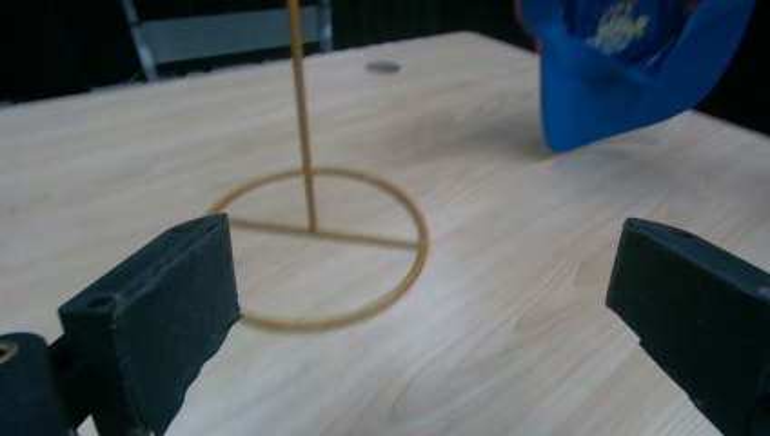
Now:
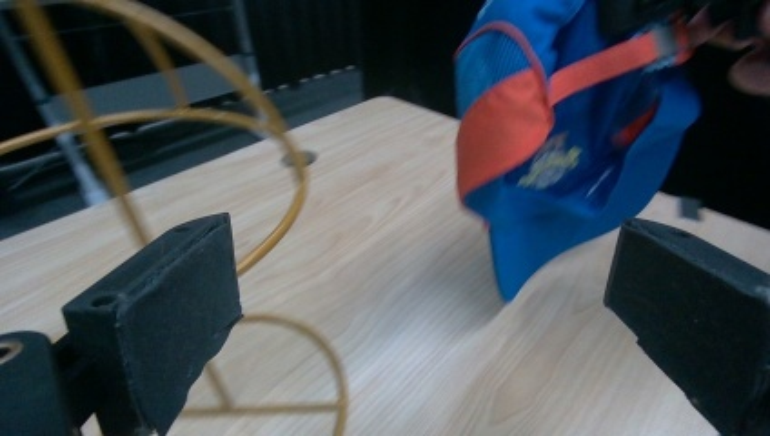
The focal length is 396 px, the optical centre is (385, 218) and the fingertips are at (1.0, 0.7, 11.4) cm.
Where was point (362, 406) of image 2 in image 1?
[443, 249]
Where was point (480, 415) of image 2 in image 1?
[565, 275]
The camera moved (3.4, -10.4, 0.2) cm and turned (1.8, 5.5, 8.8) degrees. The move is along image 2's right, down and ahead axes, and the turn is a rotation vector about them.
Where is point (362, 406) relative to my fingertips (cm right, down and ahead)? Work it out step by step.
Same point in image 1: (443, 249)
Lens distortion: small
Corrected for the turn = (443, 249) rotated by (-1.8, -5.5, -8.8) degrees = (410, 255)
Shift in y = 255 - 406 = -151 px
Pixels from centre = 255 - 218 = 37 px
Depth = (focal length × move down - pixels from centre × move ahead) / shift = (396 × (-10.4) - 37 × 0.2) / (-151) = (-4118.4 - 7.4) / (-151) = -4125.8 / (-151) = 27.3 cm
Right of the camera = (x - centre x) × depth / focal length = (362 - 385) × 27.3 / 396 = -1.6 cm
Down from the camera = (y - centre y) × depth / focal length = (406 - 218) × 27.3 / 396 = 13.0 cm
Offset = (right, down, depth) - fingertips = (-1.6, 13.0, 27.3) - (1.0, 0.7, 11.4) = (-2.6, 12.3, 15.9) cm
Between the fingers? no
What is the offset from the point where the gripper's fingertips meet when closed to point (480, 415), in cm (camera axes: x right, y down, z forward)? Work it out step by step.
Same point in image 1: (565, 275)
Lens distortion: small
Corrected for the turn = (565, 275) rotated by (-1.8, -5.5, -8.8) degrees = (529, 261)
Shift in y = 261 - 415 = -154 px
Pixels from centre = 261 - 218 = 43 px
Depth = (focal length × move down - pixels from centre × move ahead) / shift = (396 × (-10.4) - 43 × 0.2) / (-154) = (-4118.4 - 8.6) / (-154) = -4127 / (-154) = 26.8 cm
Right of the camera = (x - centre x) × depth / focal length = (480 - 385) × 26.8 / 396 = 6.4 cm
Down from the camera = (y - centre y) × depth / focal length = (415 - 218) × 26.8 / 396 = 13.3 cm
Offset = (right, down, depth) - fingertips = (6.4, 13.3, 26.8) - (1.0, 0.7, 11.4) = (5.4, 12.6, 15.4) cm
Between the fingers? no
